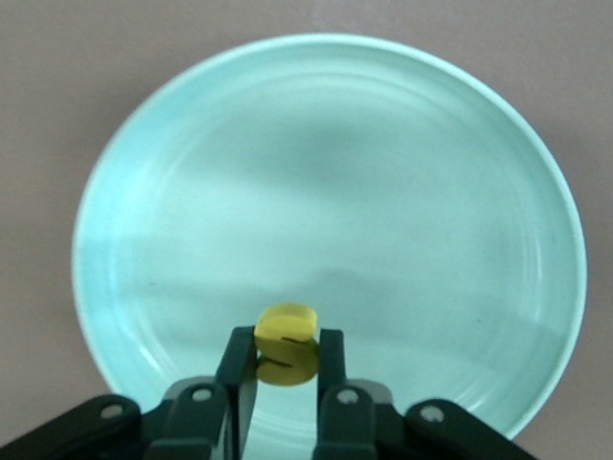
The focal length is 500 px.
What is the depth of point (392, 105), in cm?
19.6
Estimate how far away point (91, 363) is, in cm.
23.6
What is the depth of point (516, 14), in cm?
19.1
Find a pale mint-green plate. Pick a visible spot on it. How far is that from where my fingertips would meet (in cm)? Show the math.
Where the fingertips would meet: at (290, 360), depth ≈ 16.4 cm
Pale mint-green plate: at (336, 172), depth ≈ 20.6 cm
Forward = object depth - fingertip depth = 20.6 - 16.4 = 4.2 cm
Right of the fingertips ≈ 1.6 cm
Down from the fingertips ≈ -6.2 cm
Distance = √(forward² + right² + down²) = √(4.2² + 1.6² + (-6.2)²) = 7.7 cm
